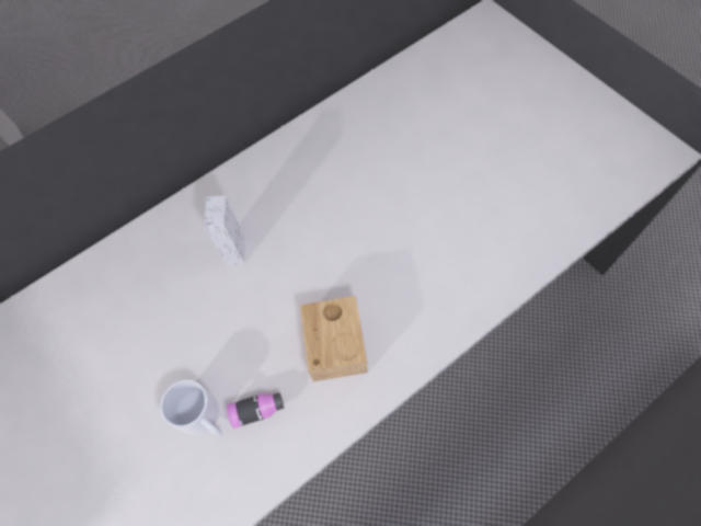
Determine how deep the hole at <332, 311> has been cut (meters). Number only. 0.025
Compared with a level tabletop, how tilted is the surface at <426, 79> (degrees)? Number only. 0
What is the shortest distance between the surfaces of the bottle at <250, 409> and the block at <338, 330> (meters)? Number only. 0.060
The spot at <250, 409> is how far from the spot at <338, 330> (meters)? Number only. 0.202
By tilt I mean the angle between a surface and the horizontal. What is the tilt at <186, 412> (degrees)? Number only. 0
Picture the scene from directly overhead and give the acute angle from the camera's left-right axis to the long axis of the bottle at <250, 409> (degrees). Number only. 17
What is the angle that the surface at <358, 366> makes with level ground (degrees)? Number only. 88
